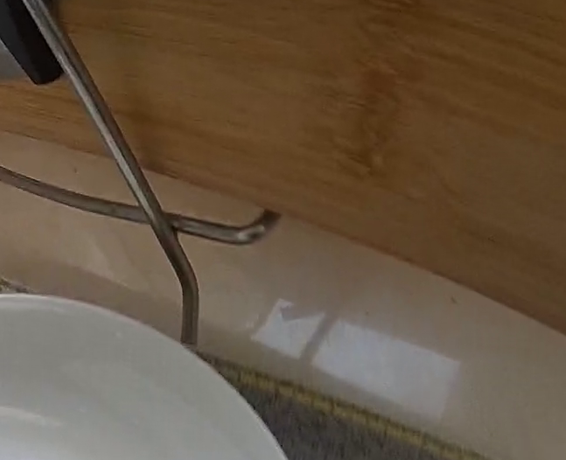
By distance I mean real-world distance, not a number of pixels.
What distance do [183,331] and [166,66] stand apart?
7.6 cm

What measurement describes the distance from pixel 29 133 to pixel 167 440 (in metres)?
0.09

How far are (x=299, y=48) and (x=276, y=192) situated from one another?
3.4cm

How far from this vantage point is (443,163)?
0.12m

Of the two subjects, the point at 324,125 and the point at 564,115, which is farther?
the point at 324,125

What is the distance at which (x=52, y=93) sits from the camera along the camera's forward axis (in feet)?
0.51

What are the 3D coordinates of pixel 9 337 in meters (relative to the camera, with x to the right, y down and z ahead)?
(-0.072, 0.027, 0.160)

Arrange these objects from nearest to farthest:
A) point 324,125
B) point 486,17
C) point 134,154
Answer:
point 486,17, point 324,125, point 134,154

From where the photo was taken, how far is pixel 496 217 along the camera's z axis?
0.12 meters

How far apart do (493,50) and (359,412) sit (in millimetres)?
101

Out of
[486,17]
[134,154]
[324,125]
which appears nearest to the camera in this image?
[486,17]

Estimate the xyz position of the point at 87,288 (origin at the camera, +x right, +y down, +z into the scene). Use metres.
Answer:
(-0.061, 0.018, 0.197)

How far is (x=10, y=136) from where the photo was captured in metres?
0.24

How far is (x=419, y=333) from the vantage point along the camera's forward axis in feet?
0.60

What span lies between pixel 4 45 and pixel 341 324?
4.62 inches

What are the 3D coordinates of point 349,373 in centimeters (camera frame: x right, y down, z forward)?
(1.9, 3.8, 17.5)

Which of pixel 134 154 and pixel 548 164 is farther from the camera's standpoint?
pixel 134 154

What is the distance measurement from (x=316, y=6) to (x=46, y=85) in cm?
7.5

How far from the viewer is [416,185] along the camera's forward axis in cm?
12.7

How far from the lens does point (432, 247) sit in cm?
13.1

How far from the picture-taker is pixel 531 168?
114mm

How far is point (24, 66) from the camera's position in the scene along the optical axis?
0.14 metres

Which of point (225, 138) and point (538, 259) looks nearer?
point (538, 259)
